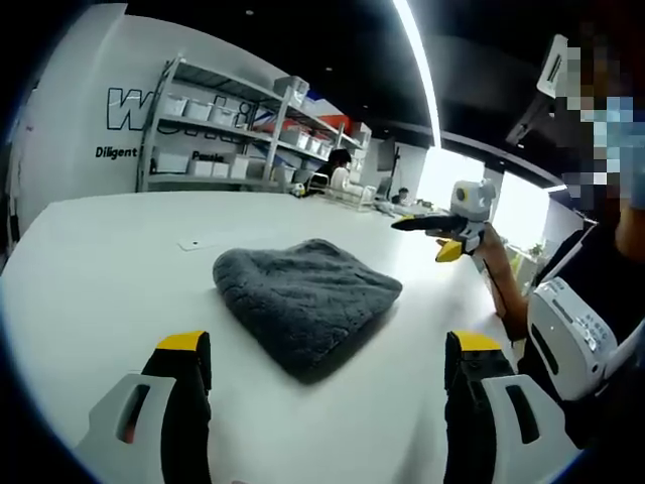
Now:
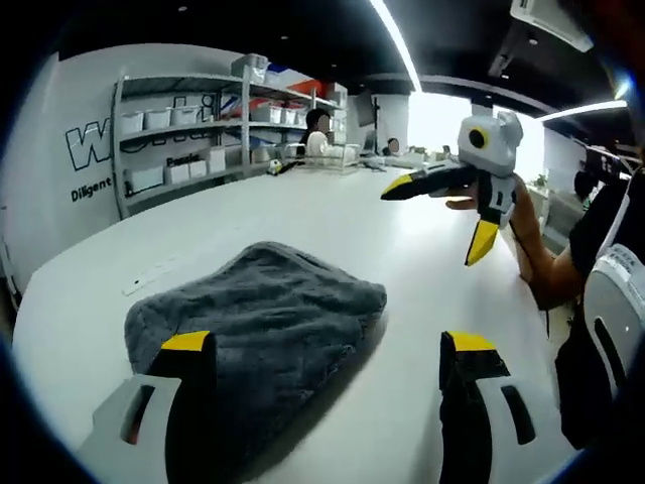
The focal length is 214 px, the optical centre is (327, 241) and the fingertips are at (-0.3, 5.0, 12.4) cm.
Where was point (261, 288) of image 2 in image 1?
[327, 264]
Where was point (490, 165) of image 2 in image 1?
[468, 214]
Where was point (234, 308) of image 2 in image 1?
[309, 270]
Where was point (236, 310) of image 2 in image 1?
[310, 272]
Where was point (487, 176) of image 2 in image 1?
[465, 222]
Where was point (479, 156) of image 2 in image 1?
[461, 207]
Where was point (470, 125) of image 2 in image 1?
[459, 184]
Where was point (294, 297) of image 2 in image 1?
[349, 273]
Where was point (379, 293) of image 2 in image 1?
[399, 283]
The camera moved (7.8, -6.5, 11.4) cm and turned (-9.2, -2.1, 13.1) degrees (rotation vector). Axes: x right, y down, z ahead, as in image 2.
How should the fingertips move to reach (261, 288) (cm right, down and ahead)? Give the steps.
Match in image 1: (327, 264)
Lens distortion: small
Without the rotation = (327, 264) rotated by (9.2, 2.1, -13.1) degrees = (336, 228)
Parallax in x = 336 − 261 = 75 px
Pixels from centre = 336 − 327 = 9 px
Depth = (focal length × move right − pixels from centre × move ahead) ÷ parallax = (214 × 7.8 − 9 × 11.4) ÷ 75 = (1669.2 − 102.6) ÷ 75 = 1566.6 ÷ 75 = 20.9 cm
Right of the camera ≈ -6.7 cm
Down from the camera ≈ 4.9 cm
From the fingertips = (right, down, depth) − fingertips = (-6.7, 4.9, 20.9) − (-0.3, 5.0, 12.4) = (-6.4, -0.1, 8.5) cm
Would the fingertips close on that exact spot? no
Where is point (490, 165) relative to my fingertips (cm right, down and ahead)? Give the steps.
Match in image 1: (468, 214)
Lens distortion: too large to triangulate
Depth ≈ 18.5 cm
Right of the camera ≈ 19.2 cm
Down from the camera ≈ -8.9 cm
From the fingertips = (right, down, depth) − fingertips = (19.2, -8.9, 18.5) − (-0.3, 5.0, 12.4) = (19.5, -13.9, 6.1) cm
Would the fingertips close on that exact spot? no
